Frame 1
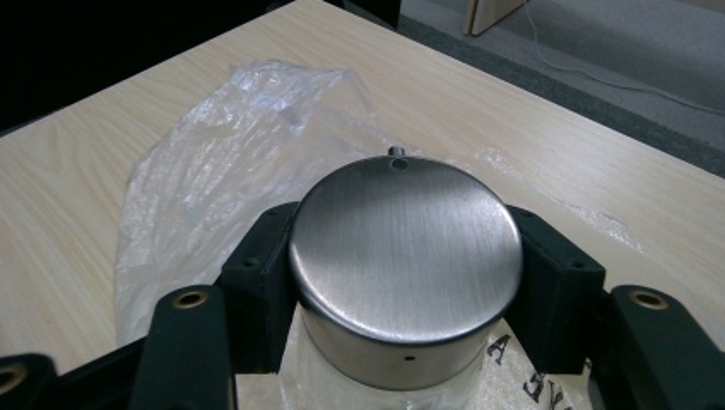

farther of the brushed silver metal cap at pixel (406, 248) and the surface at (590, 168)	the surface at (590, 168)
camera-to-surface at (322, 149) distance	27.2 centimeters
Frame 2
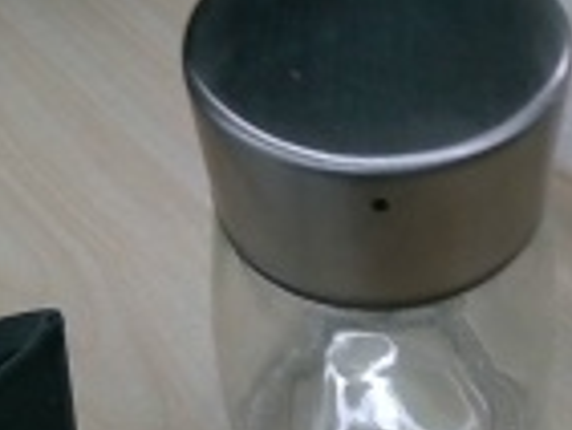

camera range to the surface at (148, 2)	30.5 centimeters
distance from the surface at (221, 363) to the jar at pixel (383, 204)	11.7 centimeters
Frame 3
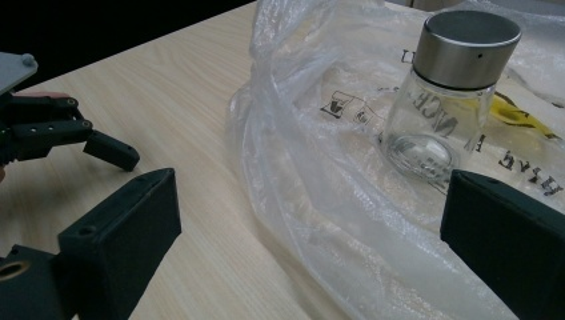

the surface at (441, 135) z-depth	19.6 centimeters
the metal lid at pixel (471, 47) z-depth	15.3 centimeters
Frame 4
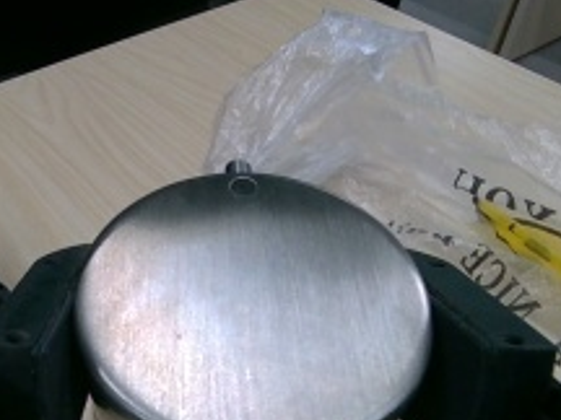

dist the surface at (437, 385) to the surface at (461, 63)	49.1 centimeters
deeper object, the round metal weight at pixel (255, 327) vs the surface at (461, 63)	the surface at (461, 63)
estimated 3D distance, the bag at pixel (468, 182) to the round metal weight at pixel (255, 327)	30.1 centimeters
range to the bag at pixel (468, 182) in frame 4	35.1 centimeters
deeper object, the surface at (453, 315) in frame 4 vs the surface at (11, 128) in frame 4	the surface at (11, 128) in frame 4
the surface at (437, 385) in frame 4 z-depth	8.2 centimeters
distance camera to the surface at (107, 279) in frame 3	5.8 centimeters
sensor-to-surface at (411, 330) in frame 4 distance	7.7 centimeters
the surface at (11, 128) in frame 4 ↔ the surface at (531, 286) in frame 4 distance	37.0 centimeters
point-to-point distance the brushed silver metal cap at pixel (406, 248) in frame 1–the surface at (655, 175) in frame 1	32.6 centimeters
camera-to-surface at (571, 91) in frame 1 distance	142.4 centimeters
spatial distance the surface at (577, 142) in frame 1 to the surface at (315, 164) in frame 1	23.0 centimeters
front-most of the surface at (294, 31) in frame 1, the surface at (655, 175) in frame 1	the surface at (655, 175) in frame 1
